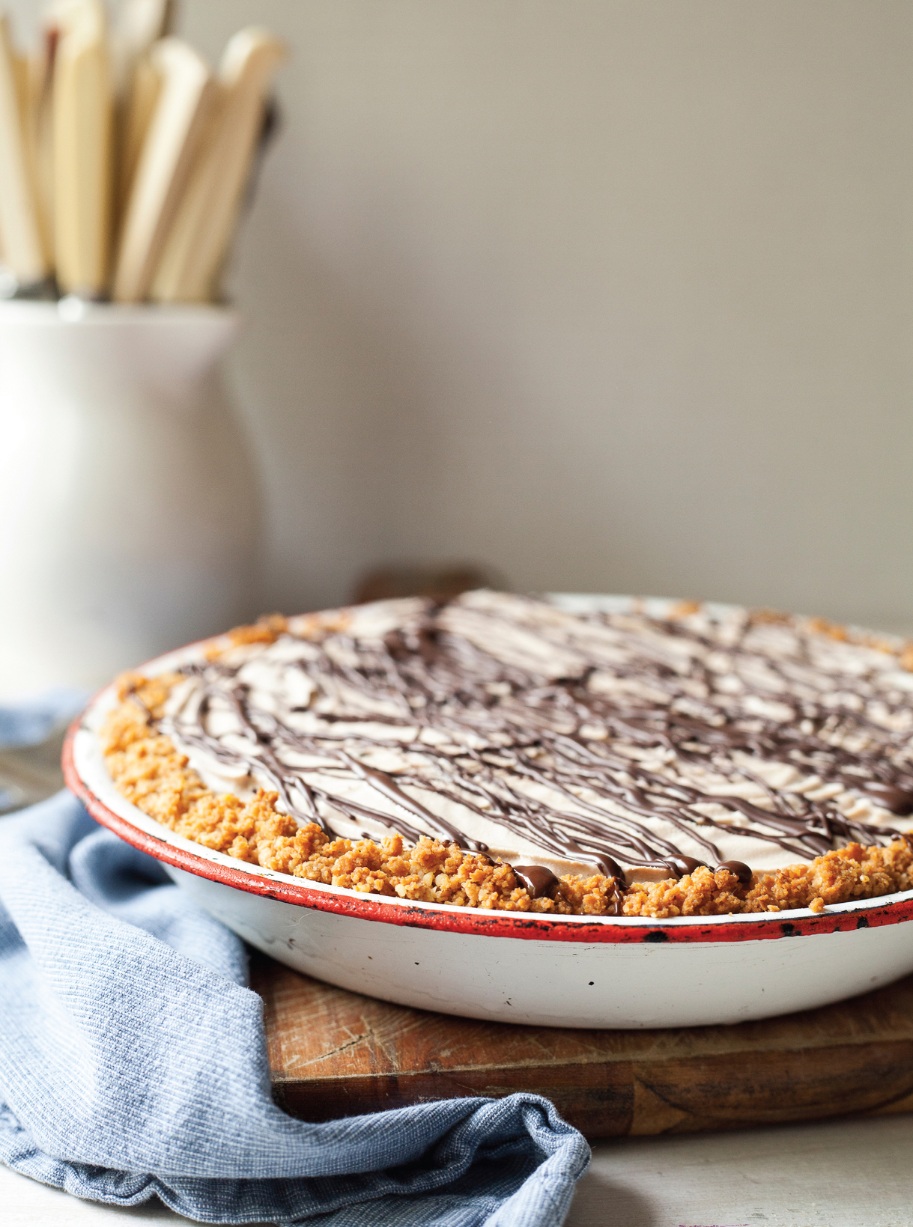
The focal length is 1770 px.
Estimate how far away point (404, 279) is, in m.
0.71
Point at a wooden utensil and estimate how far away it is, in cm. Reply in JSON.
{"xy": [220, 172], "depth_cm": 59.3}
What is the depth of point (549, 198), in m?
0.71
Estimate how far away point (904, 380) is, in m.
0.74
